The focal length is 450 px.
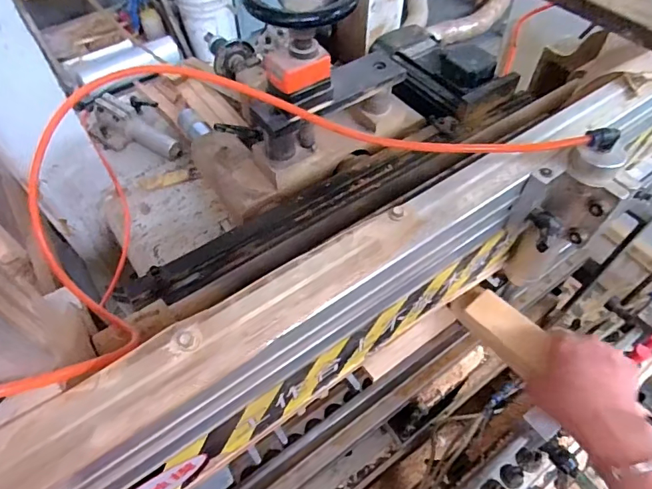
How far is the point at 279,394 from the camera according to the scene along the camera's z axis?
0.356m

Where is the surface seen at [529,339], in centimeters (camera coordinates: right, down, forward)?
(21.5, 10.0, 46.9)

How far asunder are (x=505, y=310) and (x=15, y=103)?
2.323ft

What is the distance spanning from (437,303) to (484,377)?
1.883ft

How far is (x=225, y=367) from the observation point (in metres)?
0.262

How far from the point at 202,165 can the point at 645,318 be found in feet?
2.046

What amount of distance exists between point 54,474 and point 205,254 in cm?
33.6

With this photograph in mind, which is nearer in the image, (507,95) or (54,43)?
(507,95)

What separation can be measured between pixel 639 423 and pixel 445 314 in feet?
0.698

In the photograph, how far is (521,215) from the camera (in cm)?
40.1

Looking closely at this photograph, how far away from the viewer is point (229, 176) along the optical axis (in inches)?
24.27

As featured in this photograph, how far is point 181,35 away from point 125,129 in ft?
6.591

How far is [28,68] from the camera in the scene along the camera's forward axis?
611 mm

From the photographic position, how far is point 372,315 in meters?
0.364

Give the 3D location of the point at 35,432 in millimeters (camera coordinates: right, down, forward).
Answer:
(-153, 99, 235)

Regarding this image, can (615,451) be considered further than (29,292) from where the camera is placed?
Yes

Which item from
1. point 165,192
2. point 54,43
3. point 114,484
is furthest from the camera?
point 54,43

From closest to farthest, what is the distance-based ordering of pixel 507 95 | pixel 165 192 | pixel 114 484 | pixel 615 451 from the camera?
pixel 114 484 < pixel 615 451 < pixel 507 95 < pixel 165 192

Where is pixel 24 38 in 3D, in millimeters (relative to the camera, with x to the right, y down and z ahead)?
(-396, -271, 586)

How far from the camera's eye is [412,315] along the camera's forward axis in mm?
430

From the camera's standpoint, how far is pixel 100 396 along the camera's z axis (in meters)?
0.248

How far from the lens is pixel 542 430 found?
1.487ft

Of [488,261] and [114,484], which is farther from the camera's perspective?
[488,261]
